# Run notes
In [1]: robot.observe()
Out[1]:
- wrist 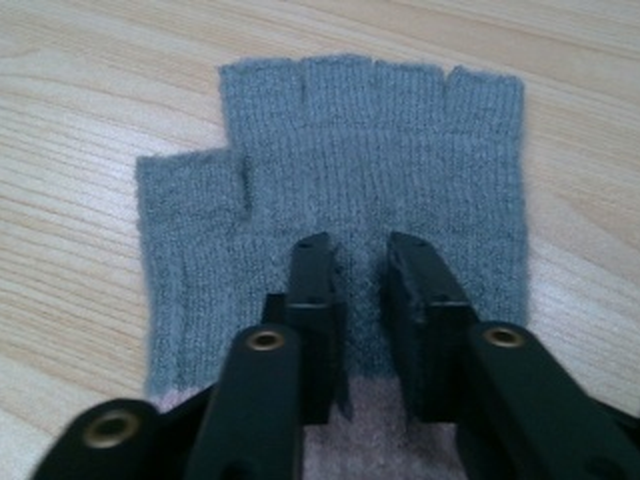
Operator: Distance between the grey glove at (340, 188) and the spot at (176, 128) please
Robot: Around 6.6 centimeters, point to point.
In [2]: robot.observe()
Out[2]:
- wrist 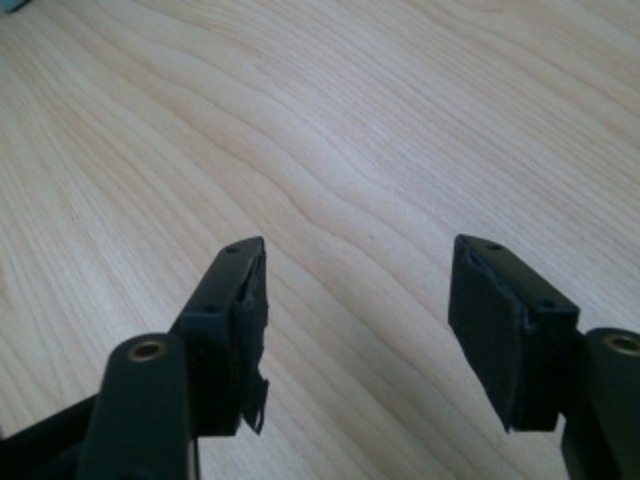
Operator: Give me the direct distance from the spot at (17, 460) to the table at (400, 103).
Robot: Around 16.5 centimeters, point to point.
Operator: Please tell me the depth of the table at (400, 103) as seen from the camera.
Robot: Close to 17.8 centimeters.
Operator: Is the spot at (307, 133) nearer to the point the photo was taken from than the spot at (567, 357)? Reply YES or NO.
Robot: NO
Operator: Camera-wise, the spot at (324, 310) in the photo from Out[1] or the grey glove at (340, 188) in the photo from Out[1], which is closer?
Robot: The spot at (324, 310) in the photo from Out[1], it seems.
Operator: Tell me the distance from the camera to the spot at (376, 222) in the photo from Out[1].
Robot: Looks like 10.7 centimeters.
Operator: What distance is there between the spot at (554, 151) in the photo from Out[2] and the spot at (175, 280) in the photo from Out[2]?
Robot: approx 15.0 centimeters
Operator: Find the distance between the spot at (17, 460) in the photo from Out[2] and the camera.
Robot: The camera is 5.7 centimeters from the spot at (17, 460) in the photo from Out[2].
